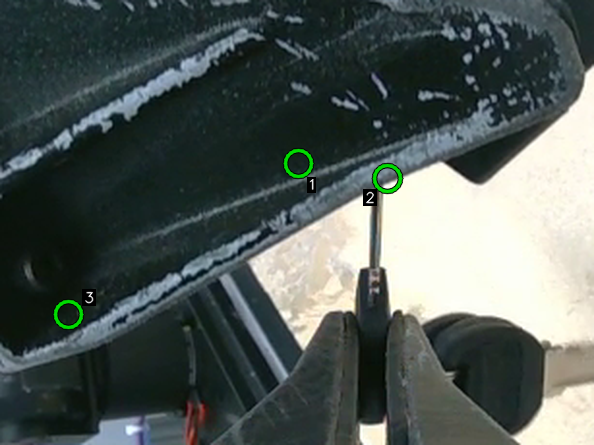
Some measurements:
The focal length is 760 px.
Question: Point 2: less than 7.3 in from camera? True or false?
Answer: True.

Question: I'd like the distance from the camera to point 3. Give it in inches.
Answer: I'd estimate 4.1 in.

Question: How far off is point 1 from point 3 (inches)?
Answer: The distance is about 1.5 in.

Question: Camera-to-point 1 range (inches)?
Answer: Around 3.7 in.

